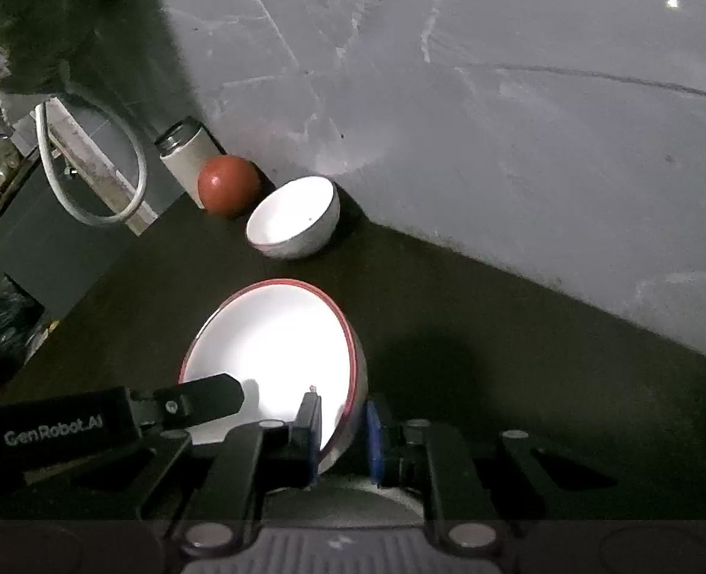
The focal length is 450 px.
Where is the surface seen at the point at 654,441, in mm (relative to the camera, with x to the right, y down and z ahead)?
(151, 77, 178)

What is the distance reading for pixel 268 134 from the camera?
0.409m

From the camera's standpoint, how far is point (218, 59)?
35.0 centimetres

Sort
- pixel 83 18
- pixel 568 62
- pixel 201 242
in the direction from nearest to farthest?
1. pixel 568 62
2. pixel 83 18
3. pixel 201 242

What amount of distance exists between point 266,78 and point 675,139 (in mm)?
291

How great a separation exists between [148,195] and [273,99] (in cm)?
58.9

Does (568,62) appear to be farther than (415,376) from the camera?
No

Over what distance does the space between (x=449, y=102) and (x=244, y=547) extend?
219 millimetres

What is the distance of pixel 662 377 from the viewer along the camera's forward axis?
0.196m

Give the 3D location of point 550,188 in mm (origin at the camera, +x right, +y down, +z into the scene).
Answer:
(101, -50, 210)

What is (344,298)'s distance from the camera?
34.3 centimetres

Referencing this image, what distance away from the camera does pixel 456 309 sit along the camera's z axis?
0.289 m

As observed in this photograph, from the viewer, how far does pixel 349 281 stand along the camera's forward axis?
1.158ft

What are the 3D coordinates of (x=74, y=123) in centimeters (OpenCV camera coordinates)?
(-52.1, -30.7, 68.5)

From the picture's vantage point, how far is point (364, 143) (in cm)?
30.6

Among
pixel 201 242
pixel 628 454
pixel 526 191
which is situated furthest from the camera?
pixel 201 242

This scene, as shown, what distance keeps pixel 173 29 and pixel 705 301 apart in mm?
465

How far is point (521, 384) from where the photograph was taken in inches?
9.27

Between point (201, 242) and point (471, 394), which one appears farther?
point (201, 242)

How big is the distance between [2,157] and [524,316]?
84.18 inches

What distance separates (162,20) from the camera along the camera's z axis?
0.351 metres

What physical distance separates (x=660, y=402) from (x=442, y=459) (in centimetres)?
18.1

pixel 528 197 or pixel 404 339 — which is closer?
pixel 528 197
